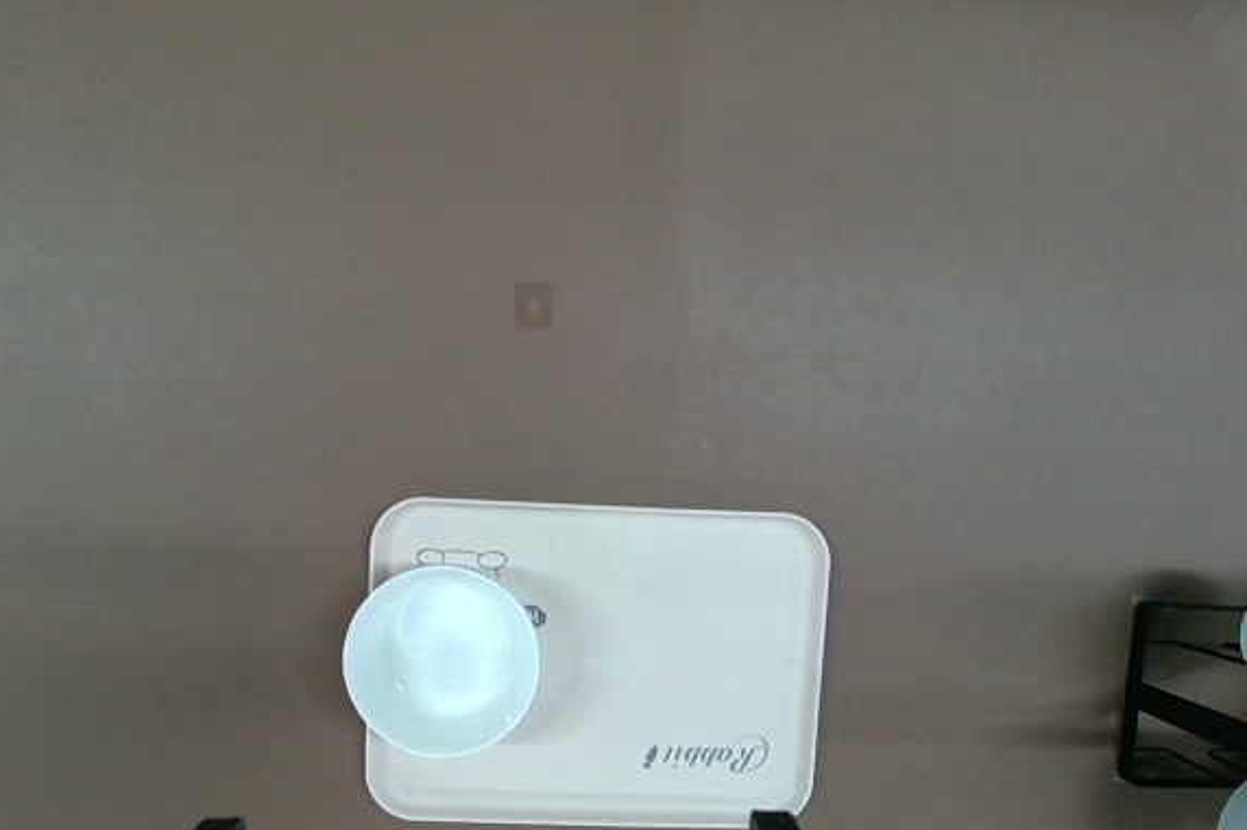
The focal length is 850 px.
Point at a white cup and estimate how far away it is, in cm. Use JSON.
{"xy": [441, 658], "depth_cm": 55.3}
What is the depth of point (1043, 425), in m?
0.571
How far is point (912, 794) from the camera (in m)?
0.592
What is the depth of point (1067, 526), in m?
0.578
